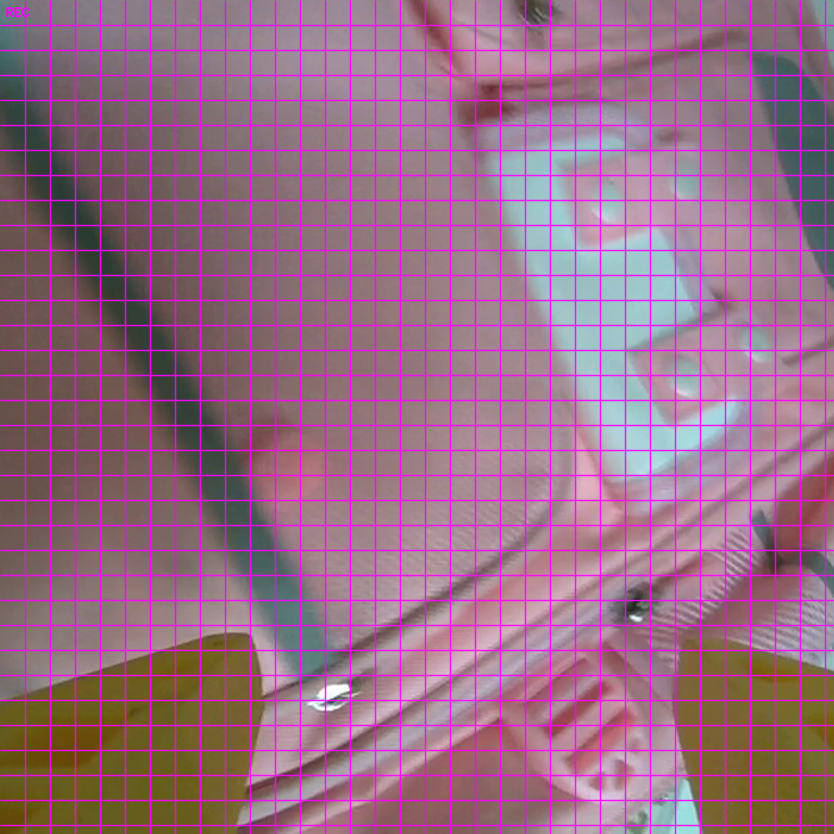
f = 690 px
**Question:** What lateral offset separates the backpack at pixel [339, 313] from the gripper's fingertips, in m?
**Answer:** left by 0.029 metres

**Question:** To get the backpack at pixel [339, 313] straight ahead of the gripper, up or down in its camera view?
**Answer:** up

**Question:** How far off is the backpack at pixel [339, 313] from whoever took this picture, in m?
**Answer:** about 0.159 metres

